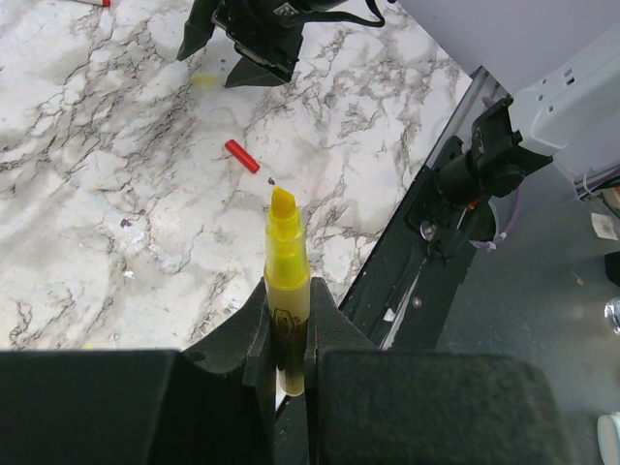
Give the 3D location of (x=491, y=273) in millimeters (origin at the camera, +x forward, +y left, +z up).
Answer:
(526, -248, -51)

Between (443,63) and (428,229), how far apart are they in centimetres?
33.5

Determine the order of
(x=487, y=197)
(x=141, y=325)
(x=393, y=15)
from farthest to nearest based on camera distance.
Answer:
1. (x=393, y=15)
2. (x=487, y=197)
3. (x=141, y=325)

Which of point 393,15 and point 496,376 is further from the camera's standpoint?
point 393,15

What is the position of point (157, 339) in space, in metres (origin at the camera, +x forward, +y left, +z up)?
(0.314, 0.129, -0.085)

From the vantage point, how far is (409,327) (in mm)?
433

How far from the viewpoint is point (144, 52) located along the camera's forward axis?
392 millimetres

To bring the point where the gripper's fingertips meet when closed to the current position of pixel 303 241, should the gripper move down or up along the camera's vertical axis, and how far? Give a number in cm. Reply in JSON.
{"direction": "up", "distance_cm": 1.8}

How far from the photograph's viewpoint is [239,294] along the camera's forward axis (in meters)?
0.358

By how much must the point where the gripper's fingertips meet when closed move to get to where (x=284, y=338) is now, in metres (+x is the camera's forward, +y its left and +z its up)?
(-0.042, 0.001, -0.010)

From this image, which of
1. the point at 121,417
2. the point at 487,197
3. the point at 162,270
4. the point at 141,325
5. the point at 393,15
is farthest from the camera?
the point at 393,15

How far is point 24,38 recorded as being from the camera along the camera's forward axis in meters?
0.342

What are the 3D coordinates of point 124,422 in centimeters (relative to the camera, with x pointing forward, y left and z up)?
(3.0, 1.5, -1.5)

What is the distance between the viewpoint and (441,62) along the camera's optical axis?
646 mm

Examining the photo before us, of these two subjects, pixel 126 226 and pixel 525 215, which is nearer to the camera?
pixel 126 226

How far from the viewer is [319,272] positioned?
40.4 cm

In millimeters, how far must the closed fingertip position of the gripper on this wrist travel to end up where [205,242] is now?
230

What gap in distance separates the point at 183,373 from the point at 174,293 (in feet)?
1.032

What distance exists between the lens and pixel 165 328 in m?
0.319

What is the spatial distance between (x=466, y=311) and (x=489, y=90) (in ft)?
1.424

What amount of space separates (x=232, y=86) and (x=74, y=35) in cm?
15.5

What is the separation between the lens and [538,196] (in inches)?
25.35

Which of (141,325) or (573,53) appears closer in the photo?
(141,325)

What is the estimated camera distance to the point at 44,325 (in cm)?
28.1

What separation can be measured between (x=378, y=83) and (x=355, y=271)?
0.962 ft

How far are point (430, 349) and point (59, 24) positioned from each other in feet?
1.675

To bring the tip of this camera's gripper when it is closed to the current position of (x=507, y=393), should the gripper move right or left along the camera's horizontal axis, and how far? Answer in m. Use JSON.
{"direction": "right", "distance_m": 0.023}
